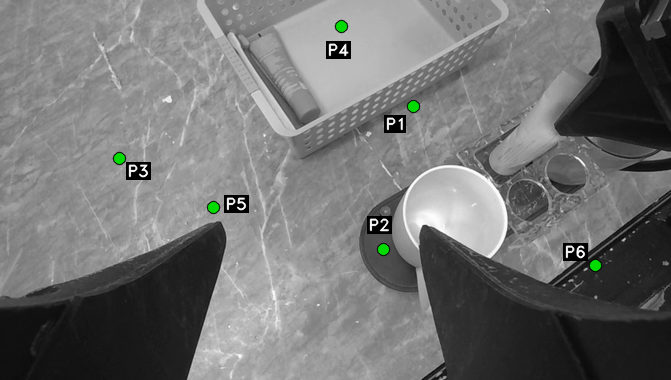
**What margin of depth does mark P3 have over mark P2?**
approx. 5.7 centimetres

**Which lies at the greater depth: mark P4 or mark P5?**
mark P4

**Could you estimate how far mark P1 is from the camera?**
approx. 43.5 centimetres

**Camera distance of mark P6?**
approx. 37.7 centimetres

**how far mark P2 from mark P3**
approx. 33.0 centimetres

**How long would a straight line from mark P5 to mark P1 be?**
approx. 27.5 centimetres

